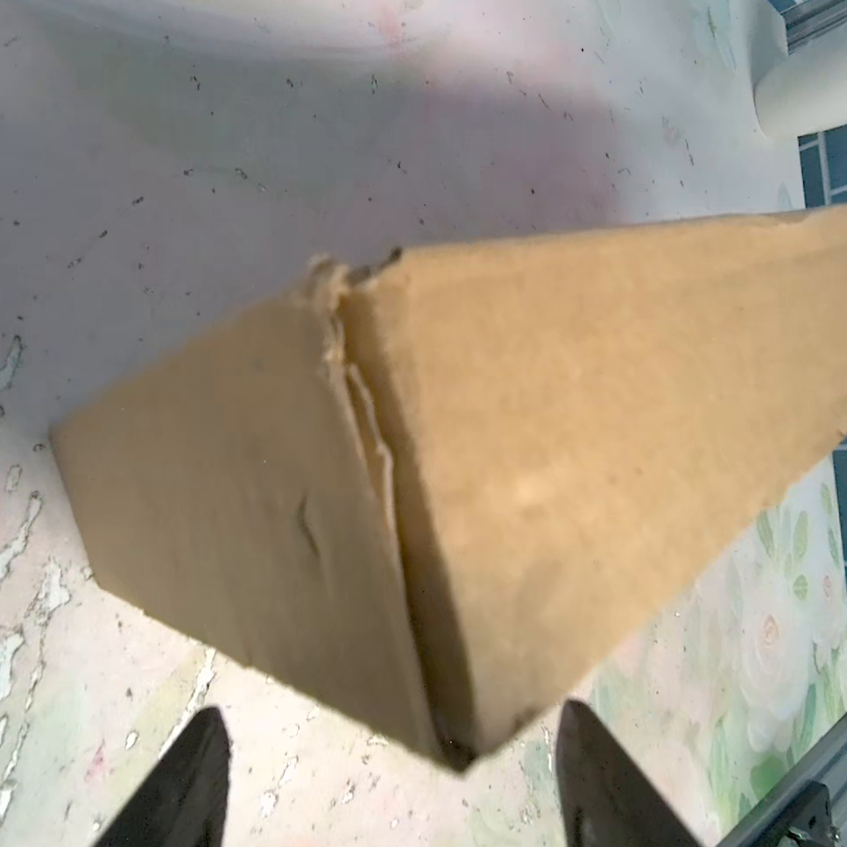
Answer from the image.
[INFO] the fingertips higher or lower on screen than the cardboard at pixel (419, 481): lower
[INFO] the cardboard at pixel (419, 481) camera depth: 6 cm
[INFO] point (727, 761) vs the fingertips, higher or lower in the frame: lower
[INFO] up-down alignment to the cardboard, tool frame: up by 5 cm
